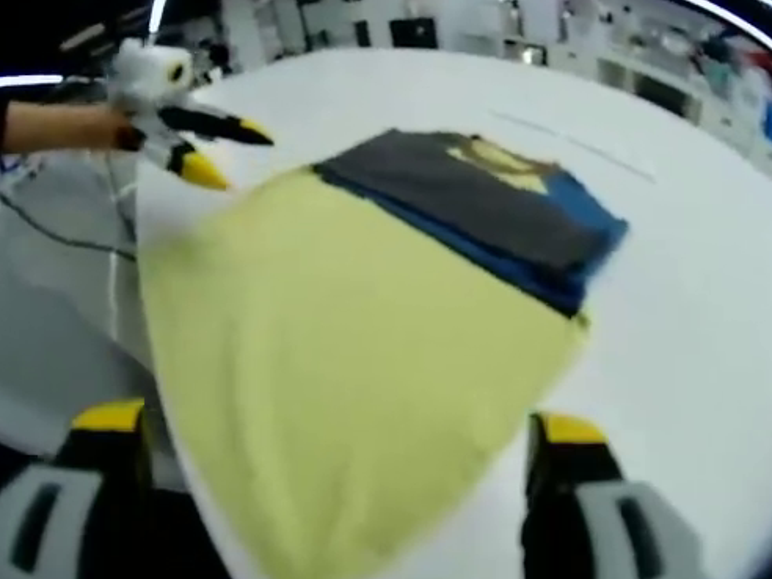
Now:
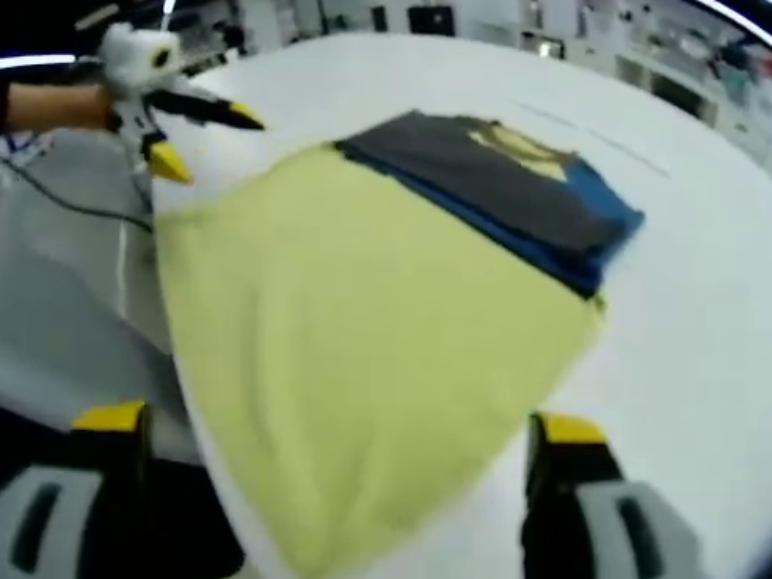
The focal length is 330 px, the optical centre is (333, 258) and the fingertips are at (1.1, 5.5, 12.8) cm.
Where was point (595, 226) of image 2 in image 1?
[577, 238]
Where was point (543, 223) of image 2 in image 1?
[523, 239]
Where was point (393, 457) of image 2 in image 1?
[372, 479]
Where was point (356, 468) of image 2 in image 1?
[336, 491]
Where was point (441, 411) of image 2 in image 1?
[419, 435]
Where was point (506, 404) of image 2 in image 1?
[485, 423]
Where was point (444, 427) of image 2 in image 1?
[422, 451]
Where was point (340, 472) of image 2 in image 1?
[319, 495]
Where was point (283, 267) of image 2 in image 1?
[261, 295]
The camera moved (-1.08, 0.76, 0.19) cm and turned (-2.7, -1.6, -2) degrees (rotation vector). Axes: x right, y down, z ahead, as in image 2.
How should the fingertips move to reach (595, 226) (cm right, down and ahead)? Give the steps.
Same point in image 1: (577, 238)
Lens distortion: too large to triangulate
Depth by eye: about 21.4 cm
Right of the camera: about 22.2 cm
Down from the camera: about -2.7 cm
Offset = (right, down, depth) - fingertips = (22.2, -2.7, 21.4) - (1.1, 5.5, 12.8) = (21.1, -8.2, 8.6) cm
Would closing now pinch that exact spot? no
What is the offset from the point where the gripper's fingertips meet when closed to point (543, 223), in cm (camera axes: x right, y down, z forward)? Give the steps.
Same point in image 1: (523, 239)
Lens distortion: too large to triangulate
Depth by eye: about 22.9 cm
Right of the camera: about 17.1 cm
Down from the camera: about -2.9 cm
Offset = (right, down, depth) - fingertips = (17.1, -2.9, 22.9) - (1.1, 5.5, 12.8) = (16.0, -8.4, 10.1) cm
Would closing now pinch that exact spot? no
